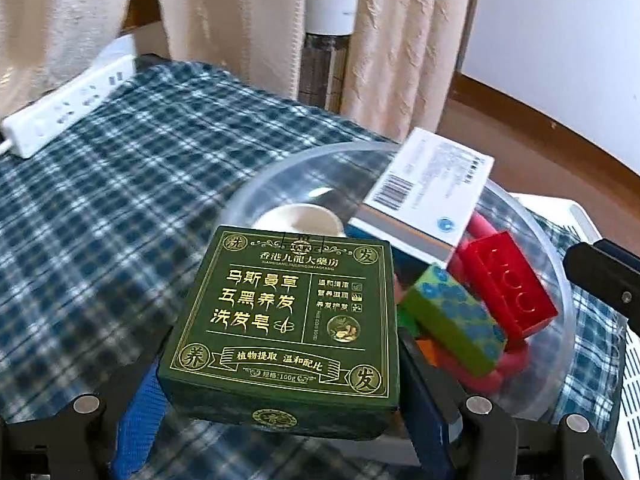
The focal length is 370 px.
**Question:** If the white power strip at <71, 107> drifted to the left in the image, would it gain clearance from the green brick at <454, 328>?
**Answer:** Yes.

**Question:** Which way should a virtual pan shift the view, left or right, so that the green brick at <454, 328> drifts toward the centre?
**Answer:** Right.

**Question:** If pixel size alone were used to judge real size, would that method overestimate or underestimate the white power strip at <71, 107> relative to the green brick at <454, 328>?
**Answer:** Underestimate.

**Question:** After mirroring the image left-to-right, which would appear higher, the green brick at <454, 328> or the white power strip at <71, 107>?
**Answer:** The white power strip.

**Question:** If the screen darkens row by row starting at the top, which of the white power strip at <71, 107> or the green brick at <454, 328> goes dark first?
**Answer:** The white power strip.

